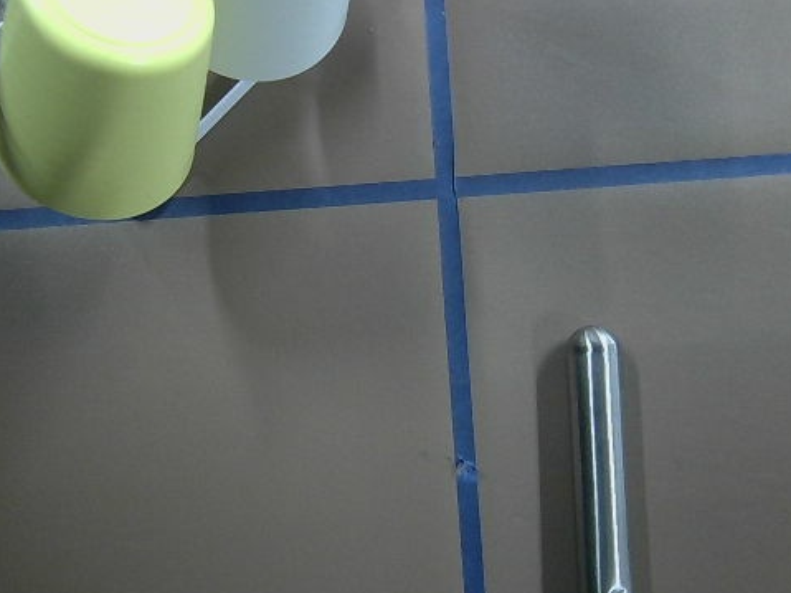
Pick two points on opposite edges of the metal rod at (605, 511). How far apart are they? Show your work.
Physical size ≈ 2.0 cm
Edges: (582, 513), (627, 511)
Apparent size = √((627 - 582)² + (513 - 511)²) = 45 px
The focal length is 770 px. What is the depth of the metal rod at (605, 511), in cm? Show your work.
Depth = focal length · physical size / apparent size = 770 · 2.0 / 45 = 34.2 cm
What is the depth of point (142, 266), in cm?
37.1
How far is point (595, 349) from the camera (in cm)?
34.7
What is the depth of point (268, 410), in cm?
36.8
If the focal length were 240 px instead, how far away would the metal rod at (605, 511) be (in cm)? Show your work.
Depth = focal length · physical size / apparent size = 240 · 2.0 / 45 = 10.7 cm
